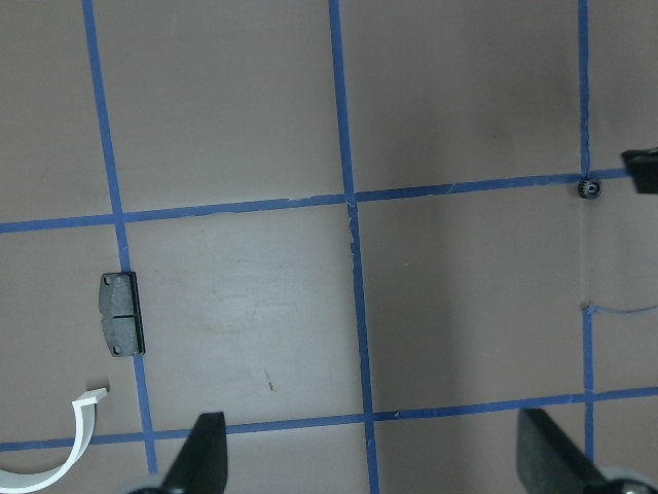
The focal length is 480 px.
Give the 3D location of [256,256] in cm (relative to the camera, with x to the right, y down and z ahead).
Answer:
(-8.4, 1.0, 50.0)

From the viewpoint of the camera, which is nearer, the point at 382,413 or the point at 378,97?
the point at 378,97

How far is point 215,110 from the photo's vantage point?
1.558 ft

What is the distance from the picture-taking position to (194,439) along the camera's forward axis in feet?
0.423

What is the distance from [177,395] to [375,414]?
218 millimetres

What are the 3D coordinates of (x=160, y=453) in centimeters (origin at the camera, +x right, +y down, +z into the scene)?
(-19.7, 23.0, 53.5)

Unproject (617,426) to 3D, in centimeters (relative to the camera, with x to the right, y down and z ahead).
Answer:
(31.4, 20.1, 53.7)

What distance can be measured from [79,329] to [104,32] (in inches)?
11.91

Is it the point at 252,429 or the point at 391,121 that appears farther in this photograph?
the point at 252,429

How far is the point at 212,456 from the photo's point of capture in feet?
0.414

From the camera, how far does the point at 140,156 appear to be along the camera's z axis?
0.482 metres

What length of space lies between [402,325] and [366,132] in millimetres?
206

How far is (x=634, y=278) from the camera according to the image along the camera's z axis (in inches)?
20.03

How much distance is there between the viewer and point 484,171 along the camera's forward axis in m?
0.488

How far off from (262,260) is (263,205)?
58 millimetres

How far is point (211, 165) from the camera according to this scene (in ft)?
1.588

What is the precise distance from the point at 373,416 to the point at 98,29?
0.484 metres

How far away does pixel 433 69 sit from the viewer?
471 mm

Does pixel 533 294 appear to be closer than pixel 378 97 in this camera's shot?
No

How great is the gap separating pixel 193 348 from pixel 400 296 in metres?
0.228

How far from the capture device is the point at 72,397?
522 mm
